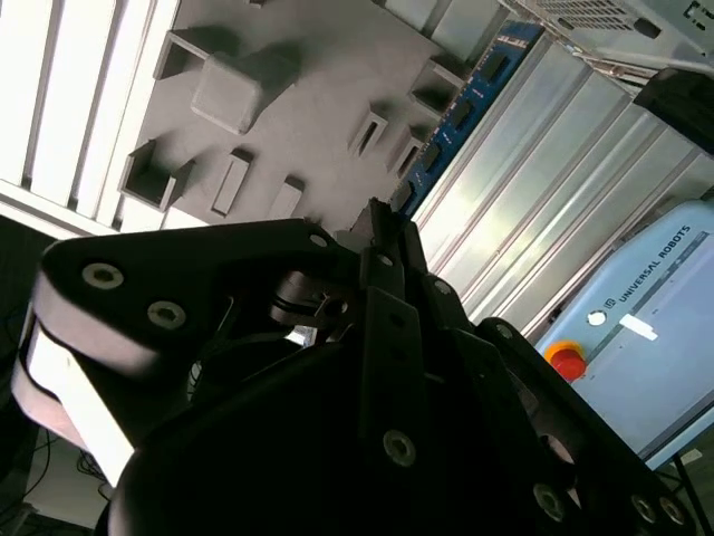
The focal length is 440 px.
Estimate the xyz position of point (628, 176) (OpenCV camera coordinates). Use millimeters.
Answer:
(229, -74, 367)

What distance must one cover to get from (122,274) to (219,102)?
15.1 cm

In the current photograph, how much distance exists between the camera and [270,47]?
1.039 ft

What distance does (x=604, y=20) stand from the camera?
20.0cm

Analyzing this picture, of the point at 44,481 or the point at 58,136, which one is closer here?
the point at 58,136

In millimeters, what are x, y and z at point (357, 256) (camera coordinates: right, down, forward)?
(1, -3, 123)

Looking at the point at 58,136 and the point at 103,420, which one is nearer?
the point at 103,420

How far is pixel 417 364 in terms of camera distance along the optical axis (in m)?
0.085

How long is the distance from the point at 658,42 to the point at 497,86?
0.338 feet

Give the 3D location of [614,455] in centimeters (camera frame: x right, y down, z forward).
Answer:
(5.4, 4.0, 9.1)

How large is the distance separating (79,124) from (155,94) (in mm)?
76

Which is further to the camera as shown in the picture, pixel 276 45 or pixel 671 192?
pixel 671 192

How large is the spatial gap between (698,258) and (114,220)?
511 millimetres

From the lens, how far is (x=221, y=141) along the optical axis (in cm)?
35.2

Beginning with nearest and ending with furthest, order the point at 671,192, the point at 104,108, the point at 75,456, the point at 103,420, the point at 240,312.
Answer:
the point at 103,420 → the point at 240,312 → the point at 104,108 → the point at 671,192 → the point at 75,456

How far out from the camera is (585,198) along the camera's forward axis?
377 mm

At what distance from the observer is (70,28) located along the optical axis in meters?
0.318

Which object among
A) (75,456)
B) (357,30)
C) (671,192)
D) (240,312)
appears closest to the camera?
(240,312)

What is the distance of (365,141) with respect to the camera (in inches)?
13.27

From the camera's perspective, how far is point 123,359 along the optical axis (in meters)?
0.068

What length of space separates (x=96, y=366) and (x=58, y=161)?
1.251 feet

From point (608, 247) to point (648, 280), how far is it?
44 mm

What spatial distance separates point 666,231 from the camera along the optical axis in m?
0.352
